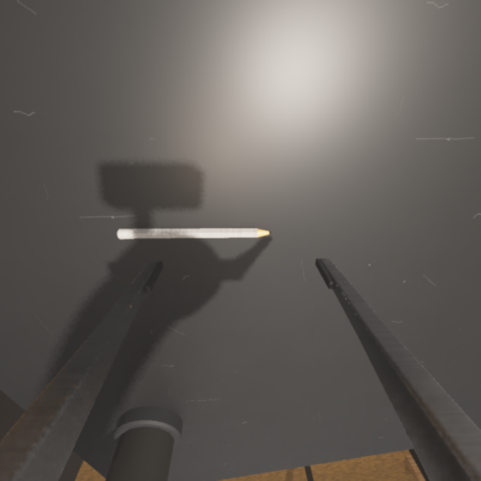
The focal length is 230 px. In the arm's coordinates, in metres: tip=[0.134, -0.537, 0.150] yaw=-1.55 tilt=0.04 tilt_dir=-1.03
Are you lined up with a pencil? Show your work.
Pencil: pixel (191, 233)
Spot straight below the gripper: (235, 218)
Offset right in the image ≈ -0.038 m
Offset up in the image ≈ -0.009 m
Image right, in the arm's axes = (cos(yaw), sin(yaw)) = (cos(-1.55), sin(-1.55)) = (0.021, -1.000)
Image up, in the arm's axes = (-sin(yaw), cos(yaw)) = (1.000, 0.021)
Move = offset right · image right + offset up · image up = -0.038 · (0.021, -1.000) + (-0.009) · (1.000, 0.021) = (-0.010, 0.038) m
Target = tip + move = (0.134, -0.537) + (-0.010, 0.038) = (0.124, -0.499) m
Distance to move = √((-0.010)² + 0.038²) = 0.039 m
Lined up (within 0.02 m)? 0.039 ≥ 0.02, so no
